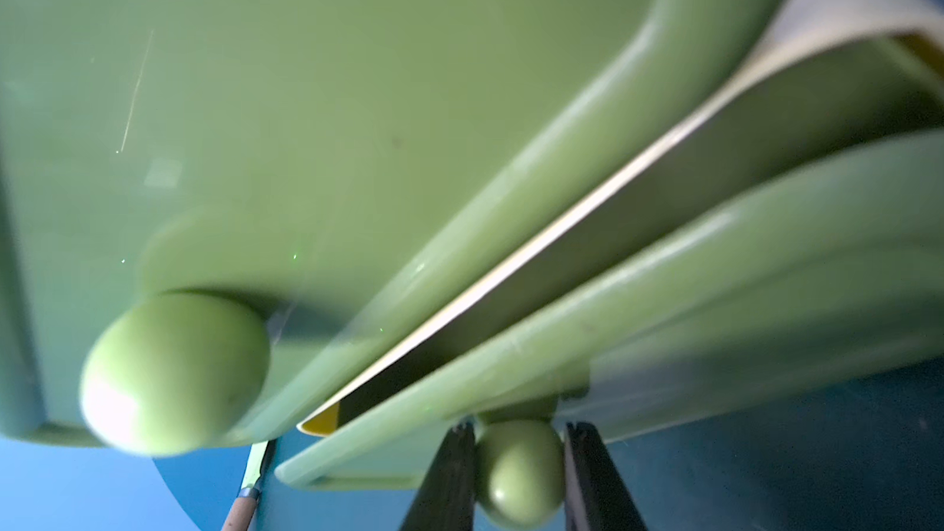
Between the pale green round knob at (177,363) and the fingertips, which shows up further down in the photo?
the fingertips

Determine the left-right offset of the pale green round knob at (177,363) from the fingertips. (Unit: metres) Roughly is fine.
0.05 metres to the left

